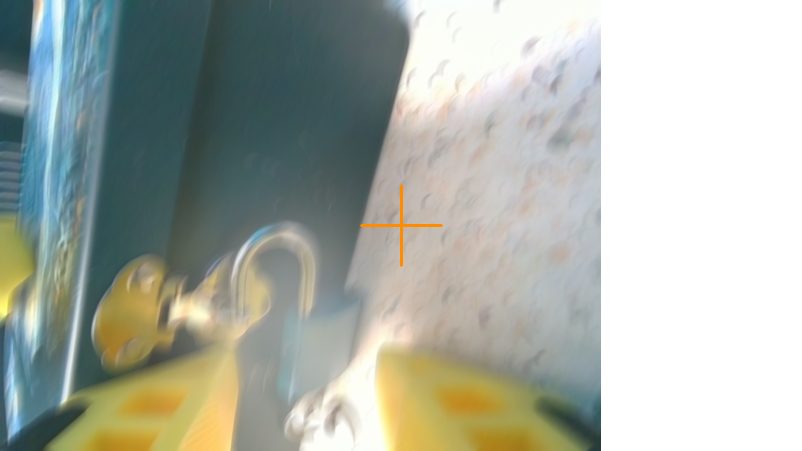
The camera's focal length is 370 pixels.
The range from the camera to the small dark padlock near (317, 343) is 10 cm.
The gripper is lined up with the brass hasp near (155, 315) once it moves 3 cm left and 3 cm up.
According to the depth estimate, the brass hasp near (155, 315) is 7 cm from the camera.
